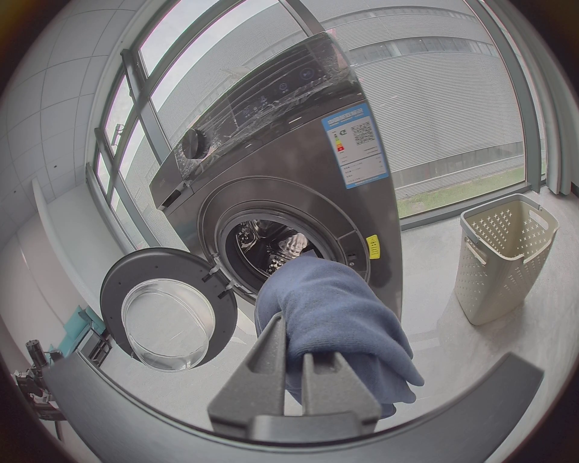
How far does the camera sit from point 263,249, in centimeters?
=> Approximately 71.2 centimeters
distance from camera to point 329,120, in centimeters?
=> Approximately 18.4 centimeters
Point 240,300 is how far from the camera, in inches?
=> Approximately 21.2 inches
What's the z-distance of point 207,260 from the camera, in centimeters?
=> Approximately 45.8 centimeters
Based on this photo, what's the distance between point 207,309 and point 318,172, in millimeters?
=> Approximately 485 millimeters
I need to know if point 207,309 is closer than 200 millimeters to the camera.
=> No
